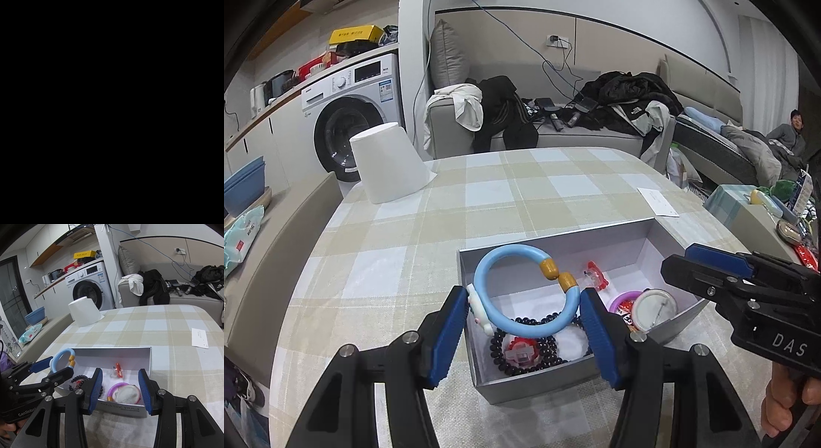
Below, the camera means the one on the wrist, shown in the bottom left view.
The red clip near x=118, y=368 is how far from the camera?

7.8 in

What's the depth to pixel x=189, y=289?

30.0 in

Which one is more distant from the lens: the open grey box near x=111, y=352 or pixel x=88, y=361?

pixel x=88, y=361

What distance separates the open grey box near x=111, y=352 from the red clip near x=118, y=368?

1.4 in

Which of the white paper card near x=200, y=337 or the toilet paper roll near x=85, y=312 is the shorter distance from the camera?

the white paper card

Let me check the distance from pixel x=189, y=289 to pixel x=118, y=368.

42.0 in

